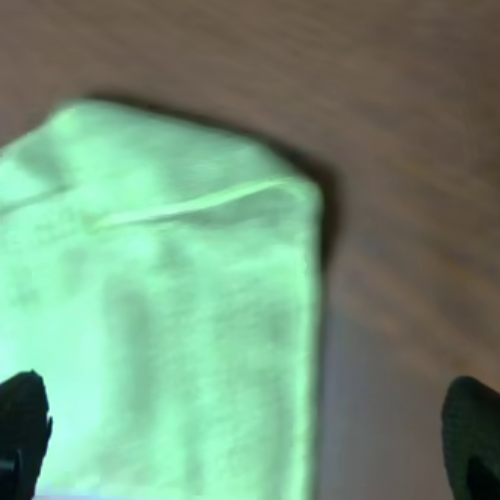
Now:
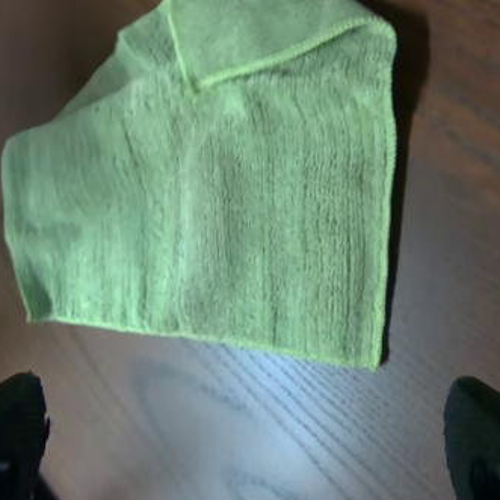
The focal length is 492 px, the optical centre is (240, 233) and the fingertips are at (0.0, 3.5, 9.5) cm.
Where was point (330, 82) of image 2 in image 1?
[247, 234]
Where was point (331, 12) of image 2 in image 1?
[248, 164]
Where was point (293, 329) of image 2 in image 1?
[211, 482]
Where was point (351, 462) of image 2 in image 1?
out of view
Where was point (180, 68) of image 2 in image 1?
[79, 202]
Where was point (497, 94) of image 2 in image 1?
[409, 256]
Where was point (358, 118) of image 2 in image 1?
[278, 271]
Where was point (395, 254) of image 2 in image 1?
[321, 404]
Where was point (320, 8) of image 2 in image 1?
[237, 157]
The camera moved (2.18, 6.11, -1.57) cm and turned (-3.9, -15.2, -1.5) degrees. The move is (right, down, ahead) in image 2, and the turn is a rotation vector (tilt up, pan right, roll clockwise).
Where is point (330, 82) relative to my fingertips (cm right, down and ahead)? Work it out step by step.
In image 1: (247, 234)
Lens distortion: small
Corrected for the turn = (247, 234) rotated by (3.9, 15.2, 1.5) degrees = (382, 202)
Shift in y = 202 − 82 = 120 px
Pixels from centre = 202 − 233 = -31 px
Depth = (focal length × move down − pixels from centre × move ahead) / shift = (492 × 6.11 − (-31) × (-1.57)) / 120 = (3006.12 − 48.67) / 120 = 2957.45 / 120 = 24.6 cm
Right of the camera = (x − centre x) × depth / focal length = (330 − 240) × 24.6 / 492 = 4.5 cm
Down from the camera = (y − centre y) × depth / focal length = (82 − 233) × 24.6 / 492 = -7.6 cm
Offset = (right, down, depth) − fingertips = (4.5, -7.6, 24.6) − (0.0, 3.5, 9.5) = (4.5, -11.1, 15.1) cm
If I closed now, would that point be between the fingertips? no
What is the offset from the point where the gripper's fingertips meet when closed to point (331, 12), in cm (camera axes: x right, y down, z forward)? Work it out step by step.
In image 1: (248, 164)
Lens distortion: small
Corrected for the turn = (248, 164) rotated by (3.9, 15.2, 1.5) degrees = (386, 128)
Shift in y = 128 − 12 = 116 px
Pixels from centre = 128 − 233 = -105 px
Depth = (focal length × move down − pixels from centre × move ahead) / shift = (492 × 6.11 − (-105) × (-1.57)) / 116 = (3006.12 − 164.85) / 116 = 2841.27 / 116 = 24.5 cm
Right of the camera = (x − centre x) × depth / focal length = (331 − 240) × 24.5 / 492 = 4.5 cm
Down from the camera = (y − centre y) × depth / focal length = (12 − 233) × 24.5 / 492 = -11.0 cm
Offset = (right, down, depth) − fingertips = (4.5, -11.0, 24.5) − (0.0, 3.5, 9.5) = (4.5, -14.5, 15.0) cm
If I closed now, would that point be between the fingertips? no
